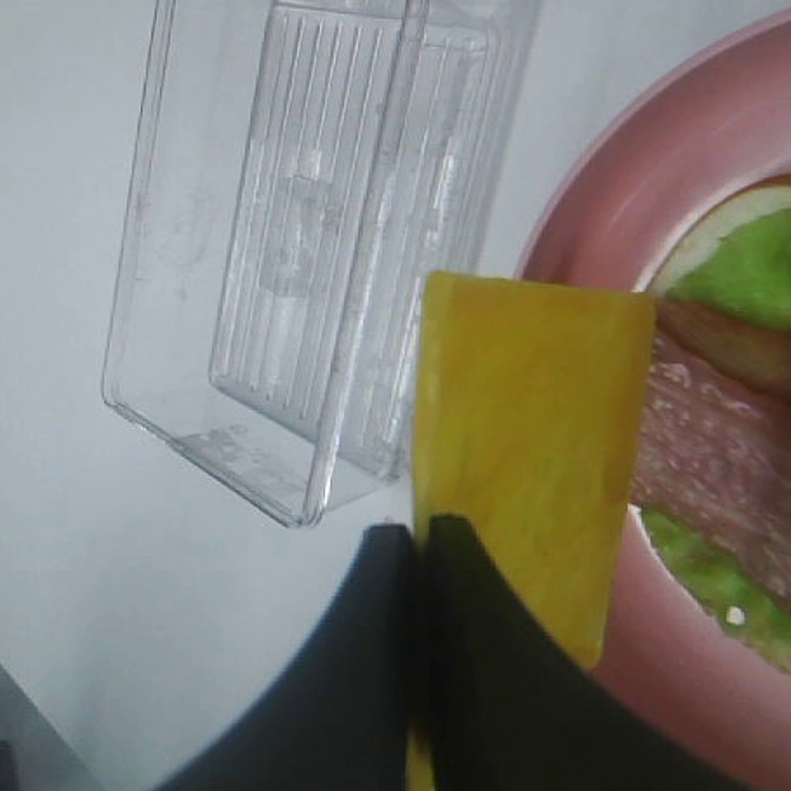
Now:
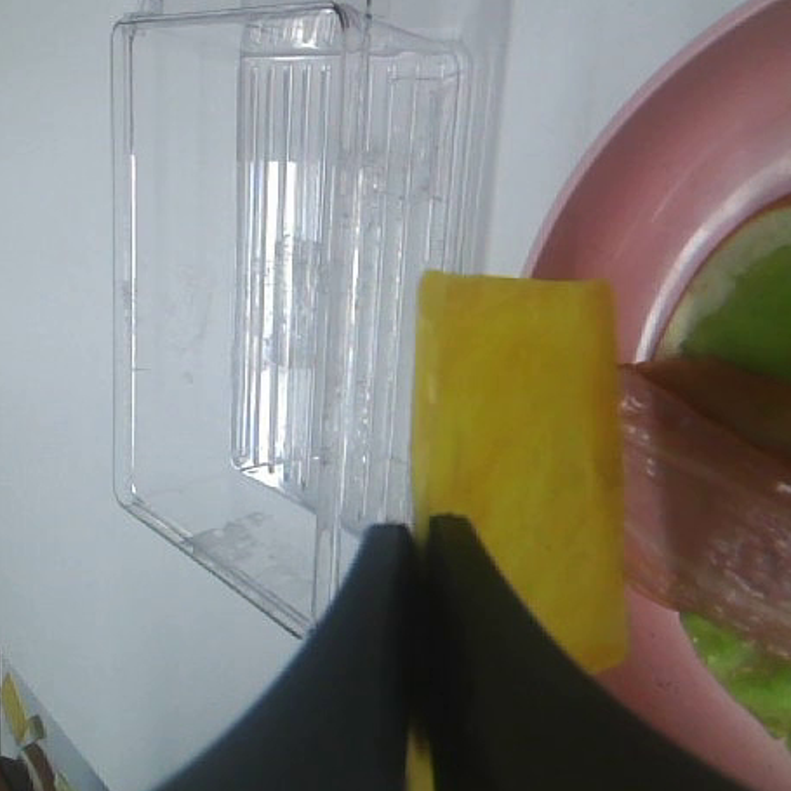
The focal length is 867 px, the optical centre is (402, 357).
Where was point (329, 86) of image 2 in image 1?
[359, 42]
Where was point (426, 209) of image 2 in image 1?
[441, 163]
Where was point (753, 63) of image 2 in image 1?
[757, 67]
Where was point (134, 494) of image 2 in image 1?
[121, 396]
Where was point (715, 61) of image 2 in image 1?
[728, 61]
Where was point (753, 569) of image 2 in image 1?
[710, 474]
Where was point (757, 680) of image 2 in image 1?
[699, 568]
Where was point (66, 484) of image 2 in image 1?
[21, 396]
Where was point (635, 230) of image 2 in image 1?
[637, 195]
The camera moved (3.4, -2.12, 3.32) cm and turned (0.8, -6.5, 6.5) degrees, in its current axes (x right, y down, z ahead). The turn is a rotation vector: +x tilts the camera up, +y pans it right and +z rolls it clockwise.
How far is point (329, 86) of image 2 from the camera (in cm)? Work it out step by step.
Match in image 1: (359, 42)
Lens distortion: small
With the camera's turn undone = (359, 42) rotated by (-0.8, 6.5, -6.5) degrees = (423, 57)
Shift in x = 423 − 329 = 94 px
Pixels from centre = 423 − 402 = 21 px
Depth = (focal length × move right − pixels from centre × move ahead) / shift = (867 × 3.4 − 21 × 3.32) / 94 = (2947.8 − 69.72) / 94 = 2878.08 / 94 = 30.6 cm
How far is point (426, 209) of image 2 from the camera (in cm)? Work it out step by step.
Match in image 1: (441, 163)
Lens distortion: small
With the camera's turn undone = (441, 163) rotated by (-0.8, 6.5, -6.5) degrees = (518, 165)
Shift in x = 518 − 426 = 92 px
Pixels from centre = 518 − 402 = 116 px
Depth = (focal length × move right − pixels from centre × move ahead) / shift = (867 × 3.4 − 116 × 3.32) / 92 = (2947.8 − 385.12) / 92 = 2562.68 / 92 = 27.9 cm
